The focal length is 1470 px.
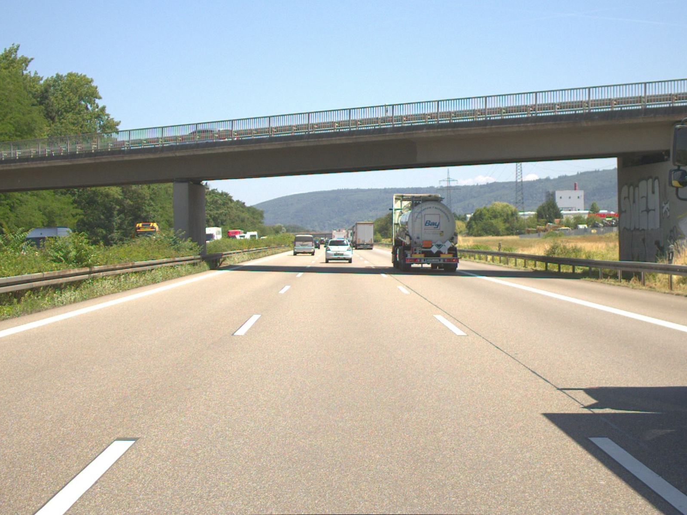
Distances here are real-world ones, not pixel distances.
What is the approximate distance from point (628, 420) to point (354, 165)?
56.7 meters

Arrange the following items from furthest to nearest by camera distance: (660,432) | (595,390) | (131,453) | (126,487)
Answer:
(595,390)
(660,432)
(131,453)
(126,487)

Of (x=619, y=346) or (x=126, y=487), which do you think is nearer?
(x=126, y=487)

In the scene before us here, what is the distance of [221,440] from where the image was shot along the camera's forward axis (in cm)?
1113

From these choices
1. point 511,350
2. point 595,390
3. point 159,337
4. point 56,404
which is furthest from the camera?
point 159,337

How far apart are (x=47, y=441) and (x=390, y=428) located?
268 centimetres

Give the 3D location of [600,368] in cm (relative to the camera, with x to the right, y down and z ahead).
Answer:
(303, 130, 1738)

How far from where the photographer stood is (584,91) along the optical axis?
58.3 meters

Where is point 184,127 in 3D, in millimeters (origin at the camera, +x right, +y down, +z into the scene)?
(-7988, -6483, 73984)

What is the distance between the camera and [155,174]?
78.0 meters

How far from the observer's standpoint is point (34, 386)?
14.9 m

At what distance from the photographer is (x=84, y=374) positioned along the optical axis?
16.3 meters

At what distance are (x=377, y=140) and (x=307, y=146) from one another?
5299 mm

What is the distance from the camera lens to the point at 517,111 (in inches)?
2440

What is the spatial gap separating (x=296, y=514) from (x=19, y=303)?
2273 centimetres

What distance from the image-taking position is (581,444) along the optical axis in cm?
1092

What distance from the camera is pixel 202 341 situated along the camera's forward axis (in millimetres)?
21346

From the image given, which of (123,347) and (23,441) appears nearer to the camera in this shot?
(23,441)

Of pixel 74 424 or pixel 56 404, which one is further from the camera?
pixel 56 404

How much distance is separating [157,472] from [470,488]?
6.86ft

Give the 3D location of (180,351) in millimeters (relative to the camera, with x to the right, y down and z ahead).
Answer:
(-2138, 1233, 19348)

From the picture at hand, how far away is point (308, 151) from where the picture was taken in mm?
70567

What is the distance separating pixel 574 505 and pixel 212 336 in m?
14.4
